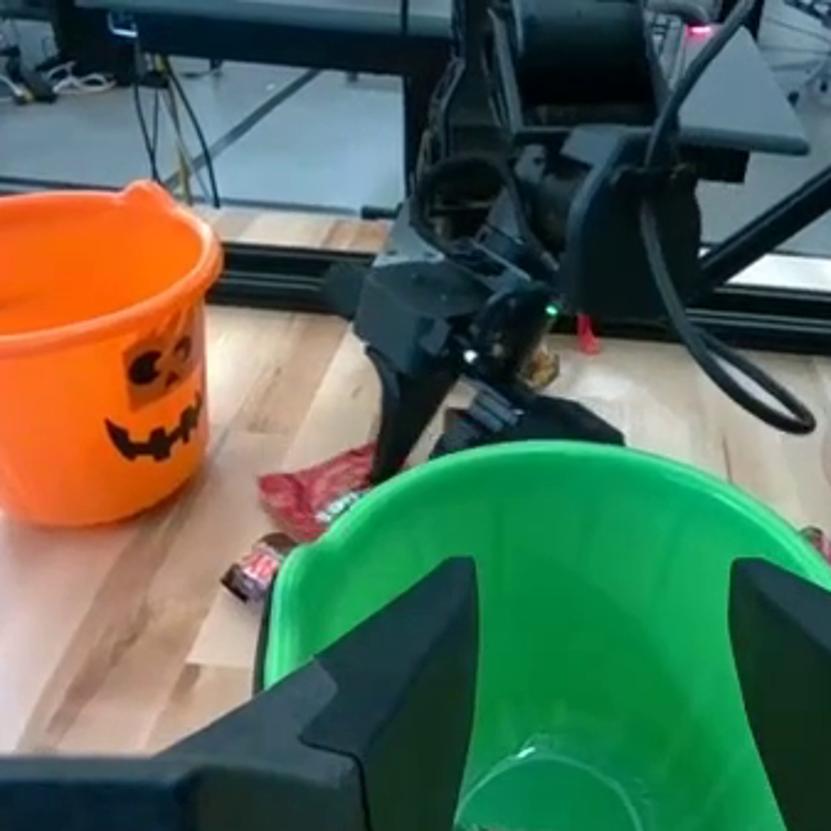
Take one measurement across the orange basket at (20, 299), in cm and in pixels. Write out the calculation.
True size: about 17.5 cm
Edges: (10, 199), (43, 522)
Size in the image = sqrt((43 - 10)^2 + (522 - 199)^2) = 325 px
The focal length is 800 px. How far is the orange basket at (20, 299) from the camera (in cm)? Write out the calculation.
Distance = focal length * true size / size in the image = 800 * 17.5 / 325 = 43.1 cm
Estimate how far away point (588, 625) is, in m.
0.315
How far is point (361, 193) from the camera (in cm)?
300.3
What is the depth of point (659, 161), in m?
0.305
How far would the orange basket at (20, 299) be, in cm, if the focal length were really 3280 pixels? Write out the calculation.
Distance = focal length * true size / size in the image = 3280 * 17.5 / 325 = 176.6 cm
